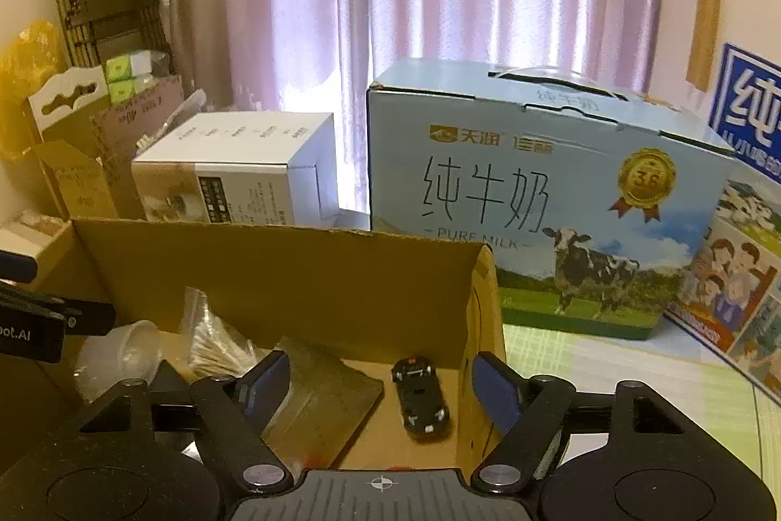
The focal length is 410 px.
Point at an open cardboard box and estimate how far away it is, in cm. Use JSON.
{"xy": [274, 260], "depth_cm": 26.1}
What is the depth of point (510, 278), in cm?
31.6
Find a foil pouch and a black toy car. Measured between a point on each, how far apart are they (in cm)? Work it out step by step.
Foil pouch: pixel (323, 390), depth ≈ 26.2 cm
Black toy car: pixel (420, 399), depth ≈ 27.2 cm
Difference in the image plane ≈ 6.7 cm
Depth difference = 27.2 - 26.2 = 1.0 cm
Total distance = √(difference in the image plane² + depth difference²) = √(6.7² + 1.0²) = 6.8 cm
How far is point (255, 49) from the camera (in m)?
1.265
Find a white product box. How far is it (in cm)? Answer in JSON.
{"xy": [242, 180], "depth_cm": 32.4}
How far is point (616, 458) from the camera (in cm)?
5.6
